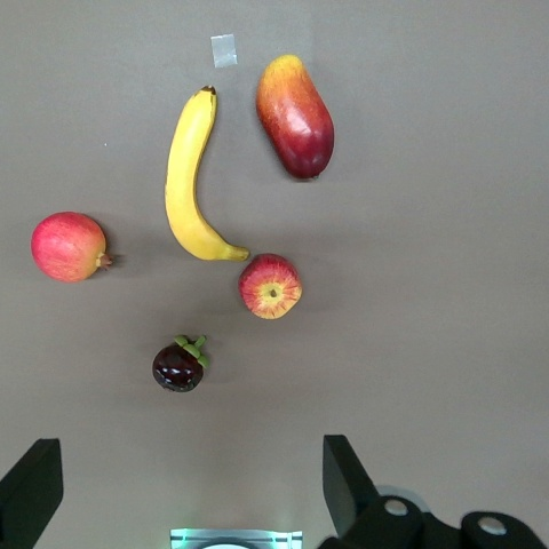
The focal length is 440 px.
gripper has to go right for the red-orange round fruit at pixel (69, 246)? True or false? False
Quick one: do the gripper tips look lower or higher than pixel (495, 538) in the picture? Higher
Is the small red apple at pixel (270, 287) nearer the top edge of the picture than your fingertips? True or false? True
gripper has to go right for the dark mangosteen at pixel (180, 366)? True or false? False
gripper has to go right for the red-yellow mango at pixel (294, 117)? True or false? True
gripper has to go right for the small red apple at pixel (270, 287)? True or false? True
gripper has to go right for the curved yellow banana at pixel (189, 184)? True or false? False
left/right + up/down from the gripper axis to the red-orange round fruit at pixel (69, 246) Left: 15.1 centimeters, then up: 7.0 centimeters
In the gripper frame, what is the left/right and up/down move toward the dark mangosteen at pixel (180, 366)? Left: 4.1 centimeters, then down: 7.1 centimeters
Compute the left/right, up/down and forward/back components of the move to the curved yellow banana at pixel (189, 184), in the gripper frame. Left: 2.6 centimeters, then up: 13.5 centimeters, then forward: 31.7 centimeters
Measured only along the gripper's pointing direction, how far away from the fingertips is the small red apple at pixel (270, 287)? 31.0 centimeters
